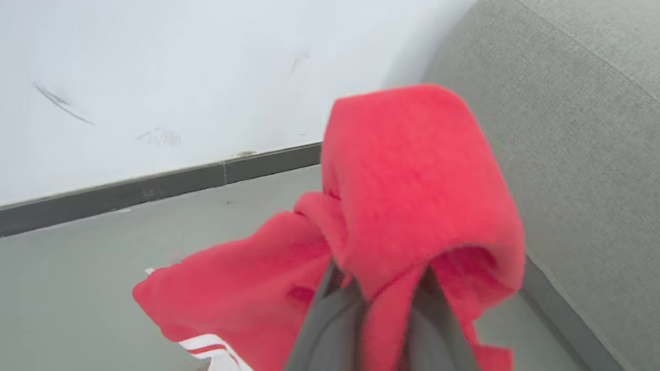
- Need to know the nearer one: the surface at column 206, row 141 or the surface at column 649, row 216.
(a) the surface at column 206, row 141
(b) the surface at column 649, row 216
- b
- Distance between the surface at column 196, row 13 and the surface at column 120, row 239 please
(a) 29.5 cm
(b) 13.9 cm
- a
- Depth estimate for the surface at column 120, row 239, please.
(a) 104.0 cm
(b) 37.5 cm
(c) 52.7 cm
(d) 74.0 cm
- c
